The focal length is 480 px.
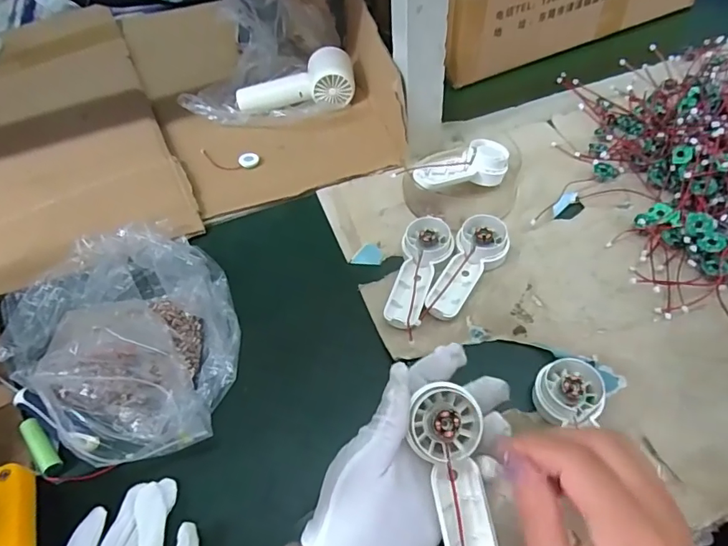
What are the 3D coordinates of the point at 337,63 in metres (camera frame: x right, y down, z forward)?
(-0.033, -0.260, 0.594)

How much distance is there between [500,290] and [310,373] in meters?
0.182

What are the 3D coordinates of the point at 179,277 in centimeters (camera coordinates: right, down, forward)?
(-16.2, 0.4, 42.1)

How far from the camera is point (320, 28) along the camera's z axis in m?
0.685

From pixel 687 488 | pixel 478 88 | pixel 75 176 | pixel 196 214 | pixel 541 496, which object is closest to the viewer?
pixel 541 496

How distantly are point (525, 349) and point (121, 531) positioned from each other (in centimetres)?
32.8

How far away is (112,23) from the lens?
2.545 feet

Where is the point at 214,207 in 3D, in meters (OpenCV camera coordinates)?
(-0.160, -0.071, 0.514)

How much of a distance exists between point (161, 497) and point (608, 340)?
36.4 centimetres

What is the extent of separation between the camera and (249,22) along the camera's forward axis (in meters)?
0.633

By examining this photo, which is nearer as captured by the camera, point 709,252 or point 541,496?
point 541,496

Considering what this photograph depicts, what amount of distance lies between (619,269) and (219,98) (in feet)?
1.680

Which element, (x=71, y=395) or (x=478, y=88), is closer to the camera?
(x=71, y=395)

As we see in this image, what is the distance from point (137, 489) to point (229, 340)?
4.99 inches

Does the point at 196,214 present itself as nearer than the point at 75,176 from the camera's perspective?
Yes

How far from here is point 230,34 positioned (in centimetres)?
69.6

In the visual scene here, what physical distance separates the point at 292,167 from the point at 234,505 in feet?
1.165

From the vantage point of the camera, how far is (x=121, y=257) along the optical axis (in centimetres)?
43.6

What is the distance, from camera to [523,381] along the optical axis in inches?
14.85

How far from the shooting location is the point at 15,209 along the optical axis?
52.3 centimetres

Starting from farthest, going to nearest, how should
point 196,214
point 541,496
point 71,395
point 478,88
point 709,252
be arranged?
point 478,88, point 196,214, point 709,252, point 71,395, point 541,496

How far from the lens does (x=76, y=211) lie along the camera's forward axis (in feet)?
1.708

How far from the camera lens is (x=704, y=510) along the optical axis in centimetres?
31.7
